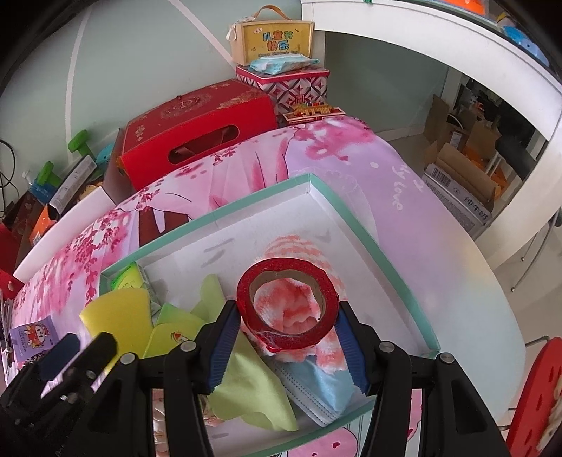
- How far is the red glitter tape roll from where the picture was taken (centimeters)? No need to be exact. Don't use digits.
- twelve centimetres
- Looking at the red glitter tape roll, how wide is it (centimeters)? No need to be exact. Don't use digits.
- five centimetres
